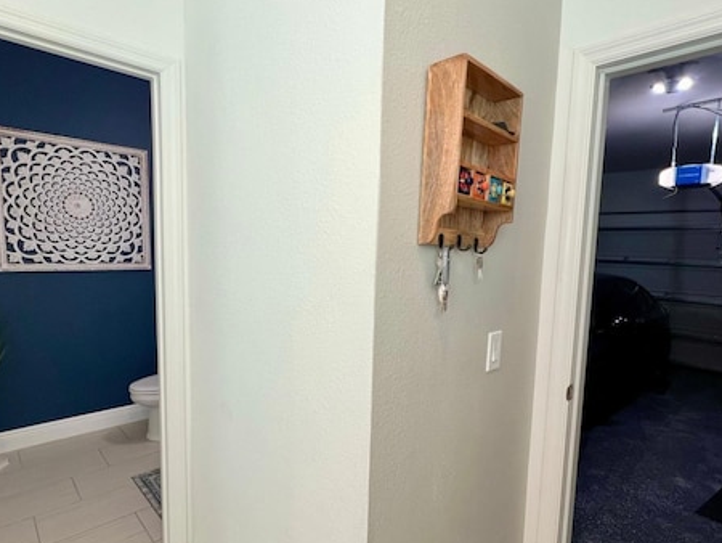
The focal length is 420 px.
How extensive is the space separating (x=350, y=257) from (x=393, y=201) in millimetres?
153

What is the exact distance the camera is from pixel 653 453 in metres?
2.79

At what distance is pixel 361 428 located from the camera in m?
0.91

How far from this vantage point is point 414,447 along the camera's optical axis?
3.33 ft

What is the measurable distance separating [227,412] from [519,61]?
1420 millimetres

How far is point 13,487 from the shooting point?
2.25 m

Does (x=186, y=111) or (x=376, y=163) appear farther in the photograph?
(x=186, y=111)

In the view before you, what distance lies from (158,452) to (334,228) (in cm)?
254

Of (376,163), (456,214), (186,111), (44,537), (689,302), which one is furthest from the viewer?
(689,302)

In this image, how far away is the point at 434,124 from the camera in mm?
951

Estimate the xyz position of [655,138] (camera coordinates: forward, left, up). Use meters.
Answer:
(3.98, -2.77, 1.23)

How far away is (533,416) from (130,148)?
10.1ft

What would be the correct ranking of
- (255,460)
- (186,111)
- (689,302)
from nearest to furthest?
(255,460)
(186,111)
(689,302)

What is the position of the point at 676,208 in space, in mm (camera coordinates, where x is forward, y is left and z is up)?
(5050, -3814, 746)

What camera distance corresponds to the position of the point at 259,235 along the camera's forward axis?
121cm

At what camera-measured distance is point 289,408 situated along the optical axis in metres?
1.11

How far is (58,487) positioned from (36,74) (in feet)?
8.10

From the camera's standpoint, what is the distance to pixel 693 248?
4918 mm

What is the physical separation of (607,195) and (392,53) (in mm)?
6001

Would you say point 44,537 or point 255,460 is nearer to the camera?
point 255,460

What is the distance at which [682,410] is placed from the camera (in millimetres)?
3601

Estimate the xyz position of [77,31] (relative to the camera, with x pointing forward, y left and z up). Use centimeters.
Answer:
(135, 87, 73)
